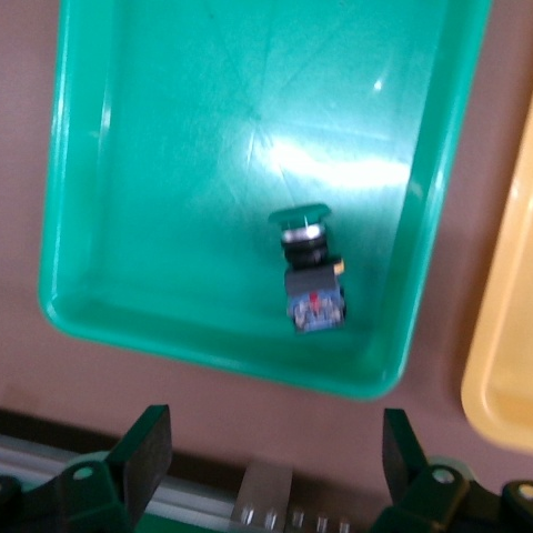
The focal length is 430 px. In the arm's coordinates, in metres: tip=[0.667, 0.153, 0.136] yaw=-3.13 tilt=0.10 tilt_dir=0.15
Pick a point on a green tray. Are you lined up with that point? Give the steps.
Green tray: pixel (208, 116)
Where the gripper would land: (310, 327)
Gap right in the image: about -0.066 m
Gap up in the image: about 0.145 m
Image right, in the arm's axes = (cos(yaw), sin(yaw)) = (cos(-3.13), sin(-3.13)) = (-1.000, -0.012)
Image up, in the arm's axes = (-sin(yaw), cos(yaw)) = (0.012, -1.000)
Move = gap right * image right + gap up * image up = -0.066 * (-1.000, -0.012) + 0.145 * (0.012, -1.000) = (0.068, -0.144) m
Target = tip + move = (0.667, 0.153) + (0.068, -0.144) = (0.735, 0.009) m
Distance to move = sqrt(0.068^2 + (-0.144)^2) = 0.159 m
Lined up (within 0.02 m)? 0.159 >= 0.02, so no
